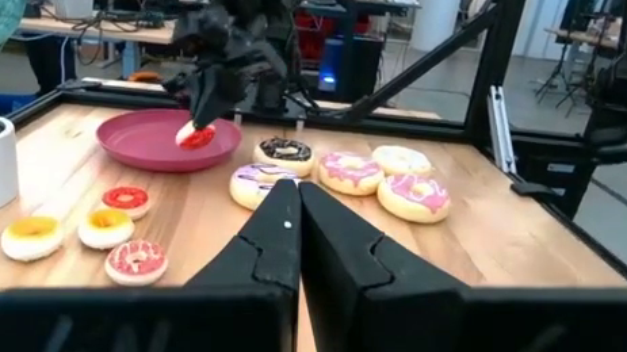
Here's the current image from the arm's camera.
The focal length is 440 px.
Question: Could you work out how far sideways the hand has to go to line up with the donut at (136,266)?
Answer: 10.9 centimetres left, approximately.

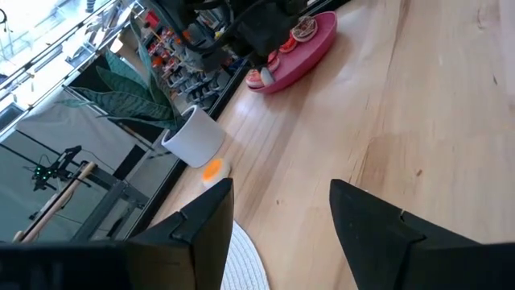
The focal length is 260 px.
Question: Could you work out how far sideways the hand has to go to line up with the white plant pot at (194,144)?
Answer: 12.4 centimetres left, approximately.

